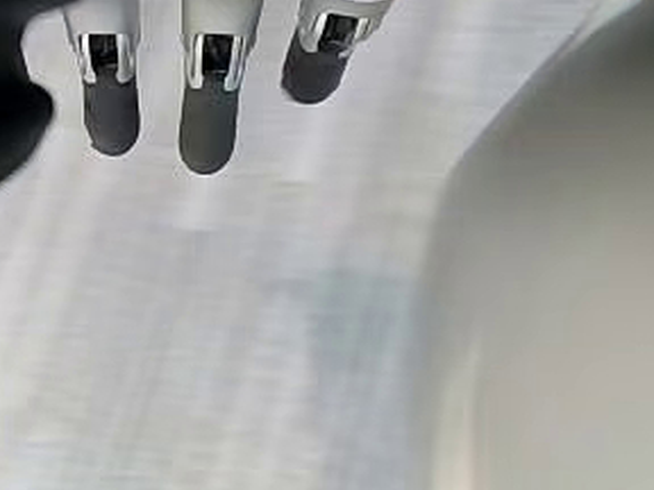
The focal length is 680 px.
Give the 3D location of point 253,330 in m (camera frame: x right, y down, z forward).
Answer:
(-0.061, 0.069, 0.571)

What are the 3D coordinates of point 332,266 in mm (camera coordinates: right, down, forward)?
(2, 16, 570)

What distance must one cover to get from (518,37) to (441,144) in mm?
104

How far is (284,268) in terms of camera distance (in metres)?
0.575

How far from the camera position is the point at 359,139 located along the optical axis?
58.3 centimetres

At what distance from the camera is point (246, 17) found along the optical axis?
0.134 m

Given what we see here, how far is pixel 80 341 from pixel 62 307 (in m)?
0.036

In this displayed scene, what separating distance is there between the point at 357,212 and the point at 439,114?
102 millimetres

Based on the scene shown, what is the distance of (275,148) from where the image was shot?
0.591m

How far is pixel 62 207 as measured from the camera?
0.608 meters

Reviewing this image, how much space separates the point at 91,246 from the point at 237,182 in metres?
0.147

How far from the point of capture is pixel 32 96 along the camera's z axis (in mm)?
59

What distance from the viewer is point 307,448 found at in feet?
1.815

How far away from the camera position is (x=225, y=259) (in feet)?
1.911

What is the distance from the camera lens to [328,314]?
0.566 m

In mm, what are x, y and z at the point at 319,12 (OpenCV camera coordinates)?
(-1, -49, 142)

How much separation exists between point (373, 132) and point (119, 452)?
34.0 cm
